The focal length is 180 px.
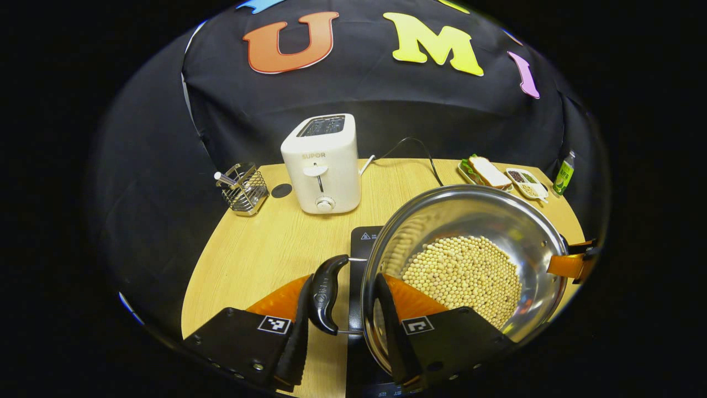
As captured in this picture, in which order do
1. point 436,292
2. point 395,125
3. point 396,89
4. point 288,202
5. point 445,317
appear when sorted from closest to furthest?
point 445,317 → point 436,292 → point 288,202 → point 396,89 → point 395,125

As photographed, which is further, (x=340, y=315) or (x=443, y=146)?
(x=443, y=146)

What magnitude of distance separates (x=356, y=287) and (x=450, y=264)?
0.397ft

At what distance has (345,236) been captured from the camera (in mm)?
289

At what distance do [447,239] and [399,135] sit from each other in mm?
419

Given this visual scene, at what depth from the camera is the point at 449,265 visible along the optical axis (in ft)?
0.603

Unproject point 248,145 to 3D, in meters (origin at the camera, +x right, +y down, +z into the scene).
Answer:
(-0.346, -0.213, 0.492)

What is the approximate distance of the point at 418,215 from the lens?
0.186 m

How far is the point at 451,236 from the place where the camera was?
21.6 cm

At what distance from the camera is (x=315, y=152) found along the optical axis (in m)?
0.230

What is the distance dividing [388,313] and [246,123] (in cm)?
61.5

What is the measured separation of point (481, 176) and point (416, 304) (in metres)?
0.414

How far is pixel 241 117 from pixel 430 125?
60.8 centimetres

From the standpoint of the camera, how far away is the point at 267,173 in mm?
472

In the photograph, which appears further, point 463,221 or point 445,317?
point 463,221

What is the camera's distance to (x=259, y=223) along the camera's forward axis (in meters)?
0.314

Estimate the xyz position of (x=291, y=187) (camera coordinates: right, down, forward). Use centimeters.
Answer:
(-14.4, -3.8, 40.3)

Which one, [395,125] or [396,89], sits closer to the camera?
[396,89]

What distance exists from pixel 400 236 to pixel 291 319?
142mm

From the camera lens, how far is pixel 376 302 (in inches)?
4.45

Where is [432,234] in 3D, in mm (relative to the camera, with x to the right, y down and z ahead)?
(106, 50, 212)

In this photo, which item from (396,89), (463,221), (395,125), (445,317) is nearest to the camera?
(445,317)

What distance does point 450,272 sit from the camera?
0.578 ft
